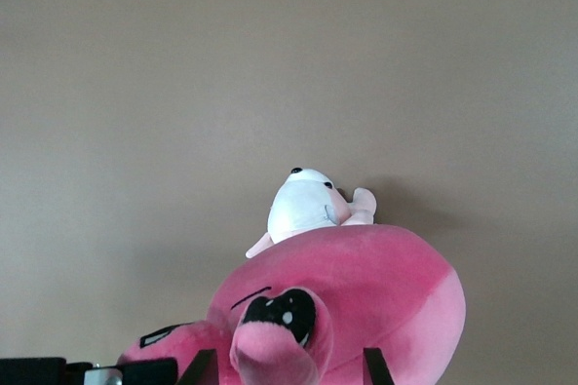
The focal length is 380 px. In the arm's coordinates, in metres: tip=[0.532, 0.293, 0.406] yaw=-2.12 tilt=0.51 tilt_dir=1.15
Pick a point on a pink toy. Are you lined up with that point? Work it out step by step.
Pink toy: pixel (332, 292)
Spot straight below the gripper: (289, 364)
Error right in the picture ≈ 0.000 m
Error up in the picture ≈ 0.019 m
Picture right, in the arm's axes = (cos(yaw), sin(yaw)) = (cos(-2.12), sin(-2.12)) = (-0.522, -0.853)
Picture up, in the arm's axes = (-sin(yaw), cos(yaw)) = (0.853, -0.522)
Move = error right · picture right + error up · picture up = 0.000 · (-0.522, -0.853) + 0.019 · (0.853, -0.522) = (0.016, -0.010) m
Target = tip + move = (0.532, 0.293) + (0.016, -0.010) = (0.548, 0.283) m
Distance to move = √(0.016² + (-0.010)²) = 0.019 m
Lined up (within 0.02 m)? 0.019 < 0.02, so yes
